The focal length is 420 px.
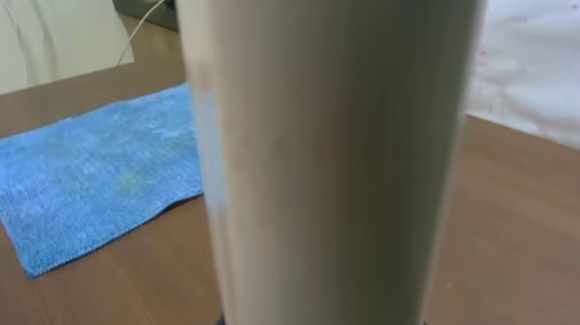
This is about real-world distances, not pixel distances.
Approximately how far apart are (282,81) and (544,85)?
1.607ft

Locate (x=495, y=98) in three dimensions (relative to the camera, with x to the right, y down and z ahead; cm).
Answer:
(24.7, -7.7, 49.1)

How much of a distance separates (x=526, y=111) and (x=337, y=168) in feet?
1.64

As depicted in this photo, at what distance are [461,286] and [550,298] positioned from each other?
58 millimetres

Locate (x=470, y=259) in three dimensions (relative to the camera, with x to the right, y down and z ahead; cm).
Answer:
(13.8, 7.5, 31.4)

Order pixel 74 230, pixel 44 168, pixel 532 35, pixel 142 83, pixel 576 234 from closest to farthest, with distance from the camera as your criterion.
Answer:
pixel 576 234
pixel 74 230
pixel 532 35
pixel 44 168
pixel 142 83

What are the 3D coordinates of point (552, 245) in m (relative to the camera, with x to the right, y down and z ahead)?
(0.206, 0.065, 0.317)

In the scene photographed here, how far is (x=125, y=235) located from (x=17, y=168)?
0.699 ft

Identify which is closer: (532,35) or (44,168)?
(532,35)

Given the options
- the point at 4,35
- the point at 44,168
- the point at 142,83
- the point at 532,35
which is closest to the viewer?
the point at 532,35

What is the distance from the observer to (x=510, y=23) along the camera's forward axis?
17.62 inches

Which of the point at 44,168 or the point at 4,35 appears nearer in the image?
the point at 44,168

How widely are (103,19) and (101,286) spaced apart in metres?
1.46

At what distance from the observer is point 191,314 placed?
29.7cm

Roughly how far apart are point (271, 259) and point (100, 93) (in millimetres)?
712

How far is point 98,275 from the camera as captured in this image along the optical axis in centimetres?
33.8

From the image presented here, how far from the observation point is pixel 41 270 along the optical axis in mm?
348

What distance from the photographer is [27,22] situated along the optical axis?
1.42 metres

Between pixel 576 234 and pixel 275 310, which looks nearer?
pixel 275 310

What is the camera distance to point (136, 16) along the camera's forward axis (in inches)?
56.19

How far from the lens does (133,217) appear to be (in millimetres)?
396

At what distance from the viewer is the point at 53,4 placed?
144.5 centimetres

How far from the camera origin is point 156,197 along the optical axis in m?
0.42
